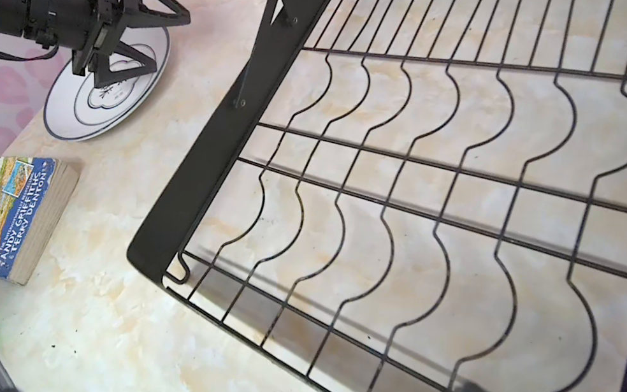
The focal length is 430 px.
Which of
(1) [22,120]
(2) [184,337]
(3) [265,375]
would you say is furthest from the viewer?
(1) [22,120]

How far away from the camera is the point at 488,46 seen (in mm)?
375

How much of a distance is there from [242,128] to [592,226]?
0.256m

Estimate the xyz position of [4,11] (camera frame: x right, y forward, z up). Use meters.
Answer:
(-0.276, 0.330, 0.154)

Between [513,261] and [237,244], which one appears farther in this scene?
[237,244]

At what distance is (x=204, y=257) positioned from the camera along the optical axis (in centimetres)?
36.4

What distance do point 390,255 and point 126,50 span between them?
0.381 metres

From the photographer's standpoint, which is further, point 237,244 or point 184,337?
point 237,244

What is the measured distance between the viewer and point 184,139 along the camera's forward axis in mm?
443

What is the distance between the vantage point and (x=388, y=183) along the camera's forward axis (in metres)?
0.341

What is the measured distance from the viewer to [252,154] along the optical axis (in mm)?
396

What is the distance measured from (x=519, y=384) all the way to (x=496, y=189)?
0.113m

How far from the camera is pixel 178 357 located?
0.329m

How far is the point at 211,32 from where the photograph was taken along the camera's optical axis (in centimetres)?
52.5

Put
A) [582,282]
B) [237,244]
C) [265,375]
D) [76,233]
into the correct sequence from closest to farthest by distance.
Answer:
[582,282] → [265,375] → [237,244] → [76,233]

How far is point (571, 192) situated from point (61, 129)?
1.787ft

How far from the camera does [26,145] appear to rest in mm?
534

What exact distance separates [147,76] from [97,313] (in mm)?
280

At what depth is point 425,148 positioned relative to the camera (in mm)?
347

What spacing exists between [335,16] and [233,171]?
19.1 centimetres

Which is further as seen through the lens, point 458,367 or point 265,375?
point 265,375

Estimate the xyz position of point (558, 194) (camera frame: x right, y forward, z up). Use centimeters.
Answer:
(14.9, 30.5, 0.2)

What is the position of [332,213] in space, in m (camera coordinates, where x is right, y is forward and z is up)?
(0.012, 0.346, -0.012)
